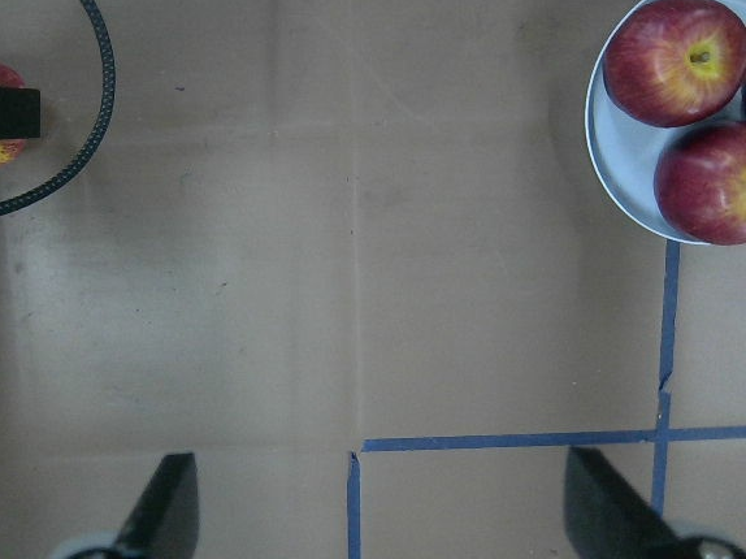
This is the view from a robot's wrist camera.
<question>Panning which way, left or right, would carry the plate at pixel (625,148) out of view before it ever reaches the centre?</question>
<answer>Left</answer>
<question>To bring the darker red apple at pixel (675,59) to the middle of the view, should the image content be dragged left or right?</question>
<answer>Left</answer>
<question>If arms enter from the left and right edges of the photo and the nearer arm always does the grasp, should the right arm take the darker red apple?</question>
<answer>Yes</answer>
